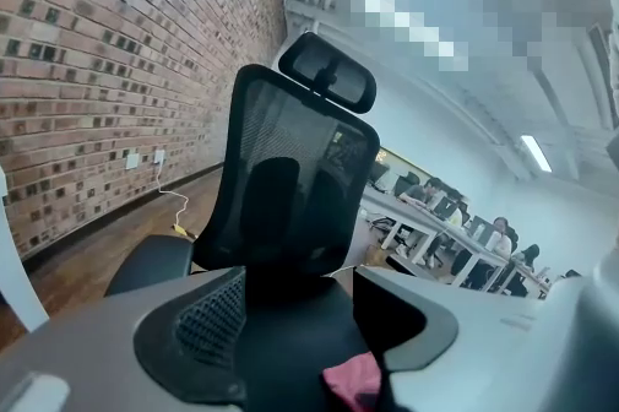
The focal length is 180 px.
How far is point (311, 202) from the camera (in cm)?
53.0
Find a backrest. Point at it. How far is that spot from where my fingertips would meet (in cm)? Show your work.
Where the fingertips would meet: at (311, 267), depth: about 11.0 cm
Backrest: at (300, 157), depth: about 51.3 cm
Ahead = object depth - fingertip depth = 51.3 - 11.0 = 40.3 cm
Right of the fingertips: about -0.1 cm
Down from the fingertips: about -12.3 cm
Straight-line distance = sqrt(ahead^2 + right^2 + down^2) = sqrt(40.3^2 + (-0.1)^2 + (-12.3)^2) = 42.1 cm
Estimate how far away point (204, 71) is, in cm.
117.9
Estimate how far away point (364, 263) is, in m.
1.81
